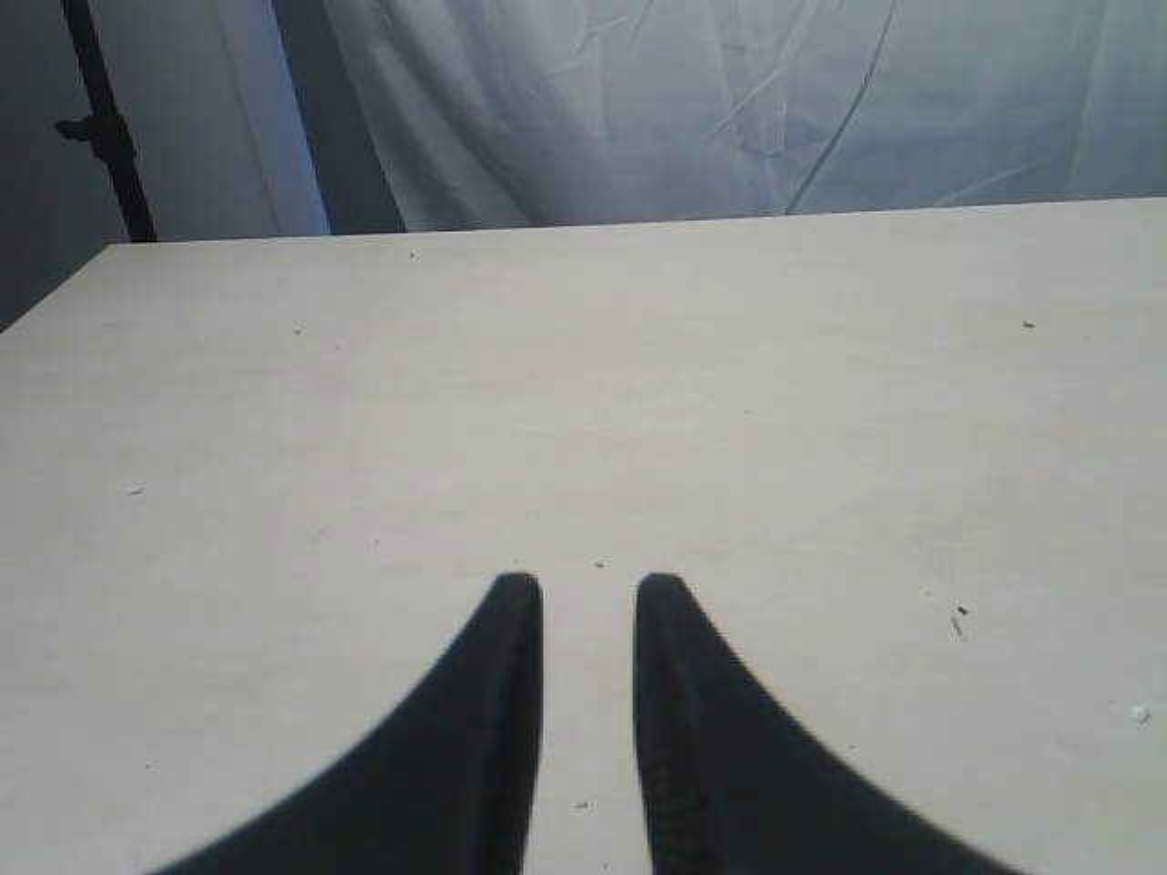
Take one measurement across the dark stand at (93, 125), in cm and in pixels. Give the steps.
True size ≈ 4.7 cm
Edges: (63, 135), (122, 116)
Size in the image = √((122 - 63)² + (135 - 116)²) = 62 px
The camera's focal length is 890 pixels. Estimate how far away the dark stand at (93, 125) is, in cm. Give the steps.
Distance = focal length · true size / size in the image = 890 · 4.7 / 62 = 67.5 cm
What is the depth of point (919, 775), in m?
0.275
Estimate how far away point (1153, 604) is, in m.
0.326
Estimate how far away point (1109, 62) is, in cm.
68.5
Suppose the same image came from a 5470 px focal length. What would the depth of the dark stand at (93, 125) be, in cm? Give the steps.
Distance = focal length · true size / size in the image = 5470 · 4.7 / 62 = 414.7 cm
